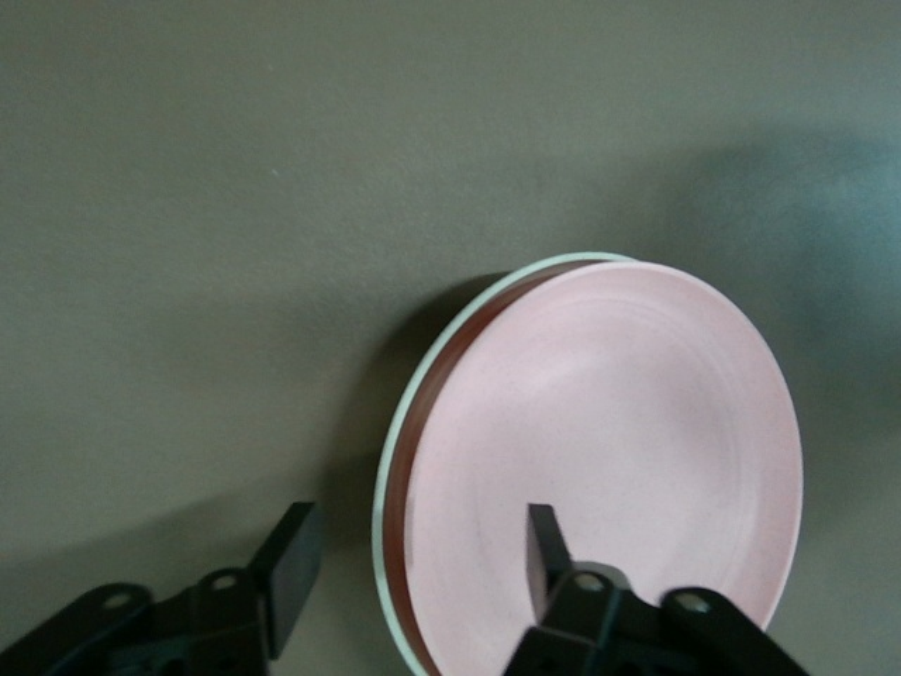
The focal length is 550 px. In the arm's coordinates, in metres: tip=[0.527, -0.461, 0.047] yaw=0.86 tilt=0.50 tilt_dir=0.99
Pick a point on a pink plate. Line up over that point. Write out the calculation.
Pink plate: pixel (611, 393)
Where the gripper would land: (407, 539)
Offset right in the image ≈ 0.104 m
Offset up in the image ≈ 0.038 m
Image right, in the arm's axes = (cos(yaw), sin(yaw)) = (cos(0.86), sin(0.86)) = (0.652, 0.758)
Image up, in the arm's axes = (-sin(yaw), cos(yaw)) = (-0.758, 0.652)
Move = offset right × image right + offset up × image up = 0.104 × (0.652, 0.758) + 0.038 × (-0.758, 0.652) = (0.039, 0.104) m
New position = tip + move = (0.527, -0.461) + (0.039, 0.104) = (0.566, -0.357) m
Length of the move = √(0.039² + 0.104²) = 0.111 m
Lined up already (within 0.02 m)? 0.111 ≥ 0.02, so no
